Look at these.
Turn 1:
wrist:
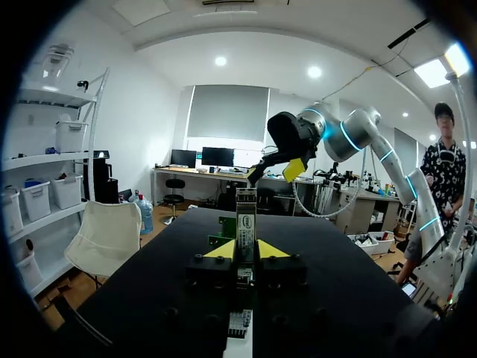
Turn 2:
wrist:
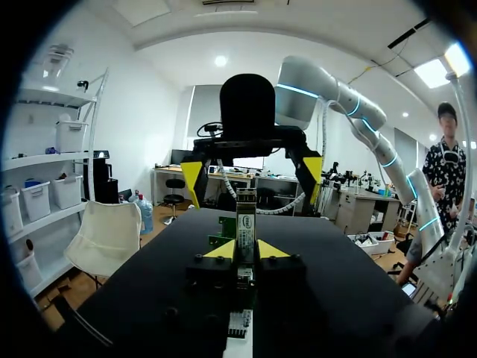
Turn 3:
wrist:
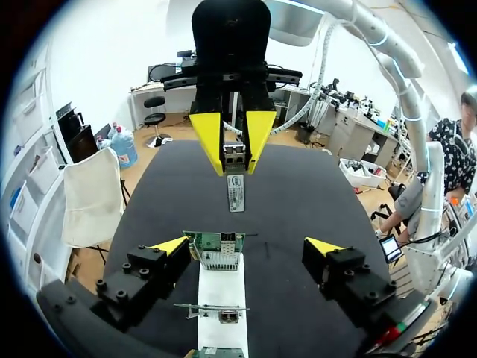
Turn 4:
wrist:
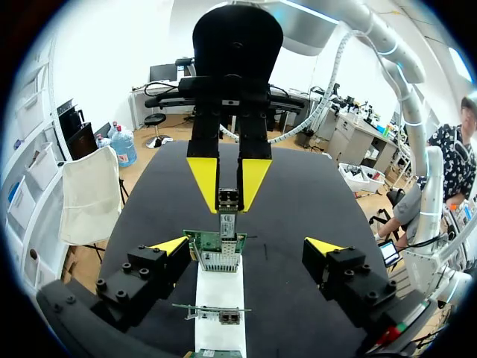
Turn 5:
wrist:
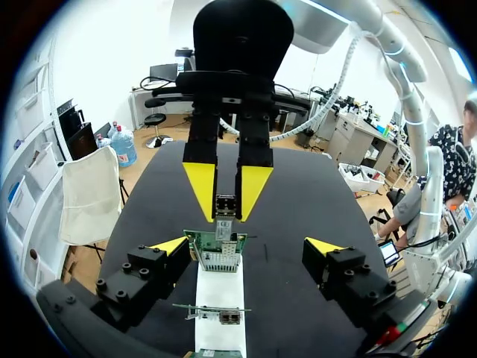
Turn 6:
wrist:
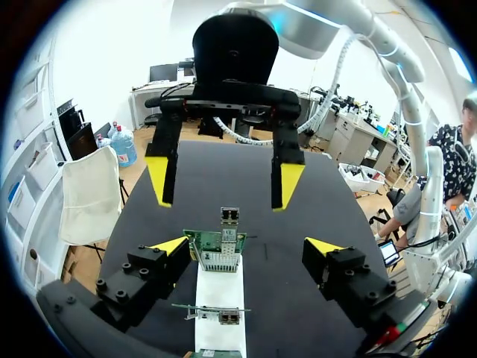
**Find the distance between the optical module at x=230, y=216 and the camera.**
Approximately 13.3 cm.

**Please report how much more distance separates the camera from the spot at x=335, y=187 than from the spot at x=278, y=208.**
Approximately 33.3 cm.

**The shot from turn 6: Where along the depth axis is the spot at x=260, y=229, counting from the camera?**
32.7 cm, roughly.

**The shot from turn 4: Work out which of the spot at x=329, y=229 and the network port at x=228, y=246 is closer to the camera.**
That's the network port at x=228, y=246.

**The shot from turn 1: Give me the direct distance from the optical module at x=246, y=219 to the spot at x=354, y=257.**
About 46.6 cm.

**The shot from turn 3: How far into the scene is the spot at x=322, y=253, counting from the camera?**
Close to 7.8 cm.

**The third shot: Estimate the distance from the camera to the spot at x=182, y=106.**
261.9 cm, roughly.

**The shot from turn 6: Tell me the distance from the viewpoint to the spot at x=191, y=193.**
It's 37.5 cm away.

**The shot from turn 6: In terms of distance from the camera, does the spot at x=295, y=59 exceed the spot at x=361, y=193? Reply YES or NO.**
YES

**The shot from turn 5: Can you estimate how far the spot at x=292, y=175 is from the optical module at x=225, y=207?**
That's roughly 39.2 cm.

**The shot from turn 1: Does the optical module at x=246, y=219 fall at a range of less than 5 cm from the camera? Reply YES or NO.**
NO

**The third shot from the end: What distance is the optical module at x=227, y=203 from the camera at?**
Estimated at 12.9 cm.

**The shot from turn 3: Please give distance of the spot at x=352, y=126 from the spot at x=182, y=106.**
That's roughly 287.2 cm.

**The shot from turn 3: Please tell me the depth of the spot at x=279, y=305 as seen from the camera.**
Roughly 21.0 cm from the viewpoint.

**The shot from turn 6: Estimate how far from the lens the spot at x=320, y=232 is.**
Around 33.2 cm.

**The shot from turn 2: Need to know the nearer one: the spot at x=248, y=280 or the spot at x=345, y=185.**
the spot at x=248, y=280

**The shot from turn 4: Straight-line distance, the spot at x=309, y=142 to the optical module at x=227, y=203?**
That's roughly 253.1 cm.

